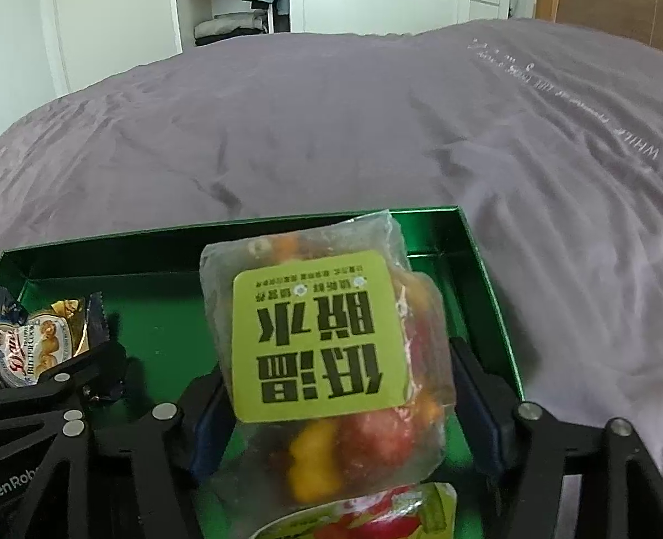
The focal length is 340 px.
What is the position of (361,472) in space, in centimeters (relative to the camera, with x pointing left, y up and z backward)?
(-0.6, -4.6, -6.8)

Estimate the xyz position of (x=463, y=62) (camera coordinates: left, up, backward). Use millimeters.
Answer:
(-221, 350, -467)

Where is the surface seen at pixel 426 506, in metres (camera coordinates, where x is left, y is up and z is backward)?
(-0.023, -0.061, -0.070)

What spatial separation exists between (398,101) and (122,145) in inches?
11.35

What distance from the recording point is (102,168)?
0.257 m

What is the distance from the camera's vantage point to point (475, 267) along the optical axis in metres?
0.133

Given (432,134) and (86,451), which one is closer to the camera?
(86,451)

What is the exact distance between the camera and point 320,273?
8.4cm

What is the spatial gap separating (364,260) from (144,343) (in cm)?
12.7

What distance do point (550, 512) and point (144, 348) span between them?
0.553ft

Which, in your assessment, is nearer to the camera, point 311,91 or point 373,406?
point 373,406

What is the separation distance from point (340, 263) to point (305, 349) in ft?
0.077

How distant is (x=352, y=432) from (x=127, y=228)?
19.7 cm

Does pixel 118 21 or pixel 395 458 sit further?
pixel 118 21

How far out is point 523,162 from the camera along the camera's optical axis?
8.22 inches

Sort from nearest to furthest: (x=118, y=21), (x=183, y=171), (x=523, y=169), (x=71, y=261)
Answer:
(x=71, y=261), (x=523, y=169), (x=183, y=171), (x=118, y=21)

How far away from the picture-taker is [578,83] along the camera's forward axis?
0.332 meters

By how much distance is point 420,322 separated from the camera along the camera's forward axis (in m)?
0.079

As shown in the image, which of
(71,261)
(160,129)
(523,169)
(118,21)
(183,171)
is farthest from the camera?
(118,21)

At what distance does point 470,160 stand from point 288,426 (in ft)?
0.647

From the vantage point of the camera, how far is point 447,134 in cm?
24.3

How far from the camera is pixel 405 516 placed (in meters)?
0.068

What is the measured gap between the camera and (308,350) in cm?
7.4
